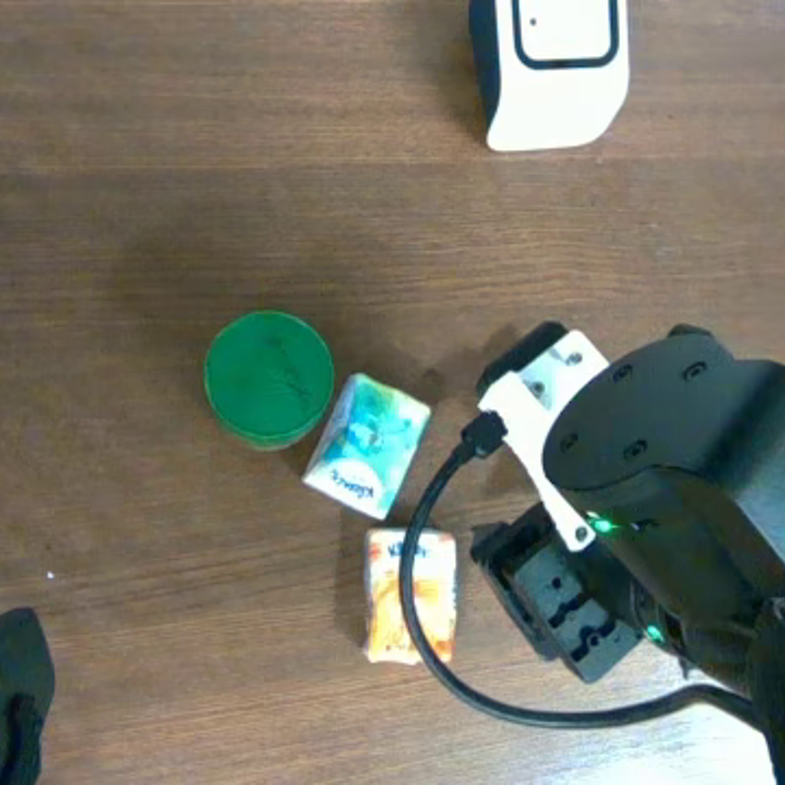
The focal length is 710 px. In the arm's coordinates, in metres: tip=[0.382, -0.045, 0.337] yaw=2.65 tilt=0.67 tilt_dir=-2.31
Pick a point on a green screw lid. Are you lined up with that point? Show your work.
Green screw lid: at (269, 371)
Spot straight below the gripper: (296, 555)
Error right in the image ≈ -0.021 m
Error up in the image ≈ 0.094 m
Image right, in the arm's axes = (cos(yaw), sin(yaw)) = (cos(2.65), sin(2.65)) = (-0.882, 0.472)
Image up, in the arm's axes = (-sin(yaw), cos(yaw)) = (-0.472, -0.882)
Move = error right × image right + error up × image up = -0.021 × (-0.882, 0.472) + 0.094 × (-0.472, -0.882) = (-0.026, -0.093) m
New position = tip + move = (0.382, -0.045) + (-0.026, -0.093) = (0.356, -0.138) m
Length of the move = √((-0.026)² + (-0.093)²) = 0.097 m
Lined up (within 0.02 m)? 0.097 ≥ 0.02, so no
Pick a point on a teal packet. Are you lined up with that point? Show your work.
Teal packet: at (356, 469)
Spot straight below the gripper: (296, 555)
Error right in the image ≈ 0.031 m
Error up in the image ≈ 0.051 m
Image right, in the arm's axes = (cos(yaw), sin(yaw)) = (cos(2.65), sin(2.65)) = (-0.882, 0.472)
Image up, in the arm's axes = (-sin(yaw), cos(yaw)) = (-0.472, -0.882)
Move = error right × image right + error up × image up = 0.031 × (-0.882, 0.472) + 0.051 × (-0.472, -0.882) = (-0.051, -0.030) m
New position = tip + move = (0.382, -0.045) + (-0.051, -0.030) = (0.331, -0.075) m
Length of the move = √((-0.051)² + (-0.030)²) = 0.059 m
Lined up (within 0.02 m)? 0.059 ≥ 0.02, so no
